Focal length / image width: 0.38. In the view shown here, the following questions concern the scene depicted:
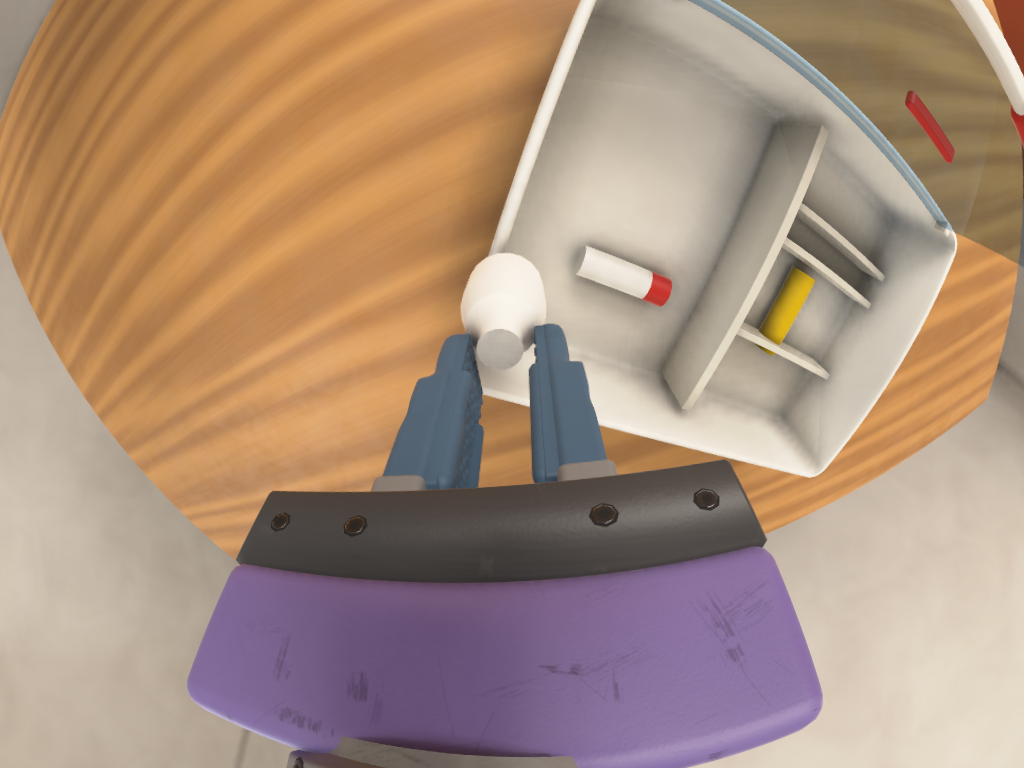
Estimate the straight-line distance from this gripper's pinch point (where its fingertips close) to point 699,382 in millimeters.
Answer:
174

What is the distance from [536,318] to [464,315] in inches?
1.11

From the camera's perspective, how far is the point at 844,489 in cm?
44.3

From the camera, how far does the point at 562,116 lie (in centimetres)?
21.6

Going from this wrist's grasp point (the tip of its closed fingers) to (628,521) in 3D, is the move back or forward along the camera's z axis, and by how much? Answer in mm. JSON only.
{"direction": "back", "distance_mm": 96}

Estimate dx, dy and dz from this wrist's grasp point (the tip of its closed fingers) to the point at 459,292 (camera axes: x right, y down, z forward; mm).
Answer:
(-39, -62, 143)

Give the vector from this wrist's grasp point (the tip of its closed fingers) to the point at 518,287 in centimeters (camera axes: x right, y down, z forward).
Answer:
(0.4, -2.7, -0.8)

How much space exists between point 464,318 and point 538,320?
0.03m

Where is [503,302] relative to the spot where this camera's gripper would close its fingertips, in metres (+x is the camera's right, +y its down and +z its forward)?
(-0.001, -0.020, -0.015)

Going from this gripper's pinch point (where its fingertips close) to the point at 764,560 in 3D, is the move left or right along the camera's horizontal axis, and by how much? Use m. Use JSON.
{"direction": "right", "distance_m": 0.039}

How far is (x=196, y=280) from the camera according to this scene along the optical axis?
28.1cm

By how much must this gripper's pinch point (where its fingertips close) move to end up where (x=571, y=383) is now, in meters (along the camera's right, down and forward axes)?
(0.018, 0.009, -0.045)

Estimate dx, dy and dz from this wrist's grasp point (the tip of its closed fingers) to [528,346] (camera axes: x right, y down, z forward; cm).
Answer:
(0.8, -0.5, -0.4)

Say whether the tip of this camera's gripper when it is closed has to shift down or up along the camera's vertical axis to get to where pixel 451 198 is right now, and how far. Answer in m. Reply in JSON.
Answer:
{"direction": "up", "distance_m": 0.123}

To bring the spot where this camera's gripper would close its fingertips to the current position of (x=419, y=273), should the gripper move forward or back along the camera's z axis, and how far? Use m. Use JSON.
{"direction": "forward", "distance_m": 0.134}

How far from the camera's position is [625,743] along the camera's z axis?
30mm

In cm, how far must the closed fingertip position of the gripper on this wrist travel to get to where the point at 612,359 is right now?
18.4

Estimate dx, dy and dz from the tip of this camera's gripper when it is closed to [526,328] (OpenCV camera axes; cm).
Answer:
(0.7, -1.1, -1.2)

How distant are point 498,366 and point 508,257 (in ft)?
0.19

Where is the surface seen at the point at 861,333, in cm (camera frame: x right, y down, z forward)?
(32.4, -4.7, 25.9)
